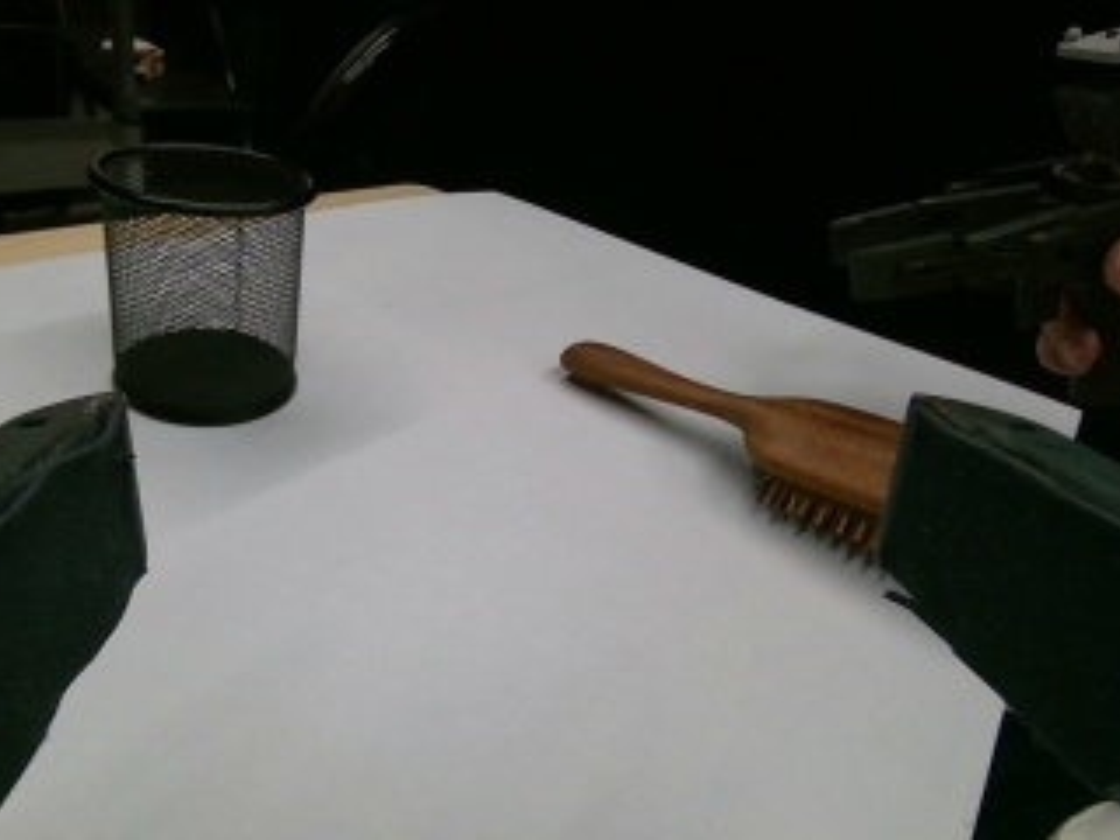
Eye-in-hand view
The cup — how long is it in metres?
Approximately 0.13 metres.

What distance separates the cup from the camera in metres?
Somewhere near 0.29 metres.

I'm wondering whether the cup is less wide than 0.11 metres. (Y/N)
Y

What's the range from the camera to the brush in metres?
That's 0.35 metres.

